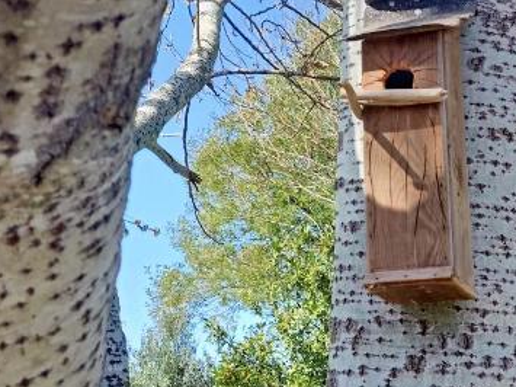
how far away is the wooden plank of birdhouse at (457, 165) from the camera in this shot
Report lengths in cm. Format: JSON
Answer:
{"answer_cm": 169.7}
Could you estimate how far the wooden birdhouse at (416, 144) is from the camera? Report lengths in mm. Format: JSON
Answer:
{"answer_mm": 1727}
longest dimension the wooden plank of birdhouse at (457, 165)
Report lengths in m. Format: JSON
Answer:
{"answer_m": 0.343}
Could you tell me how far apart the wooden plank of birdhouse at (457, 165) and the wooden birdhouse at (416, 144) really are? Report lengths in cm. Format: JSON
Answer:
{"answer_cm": 6.5}
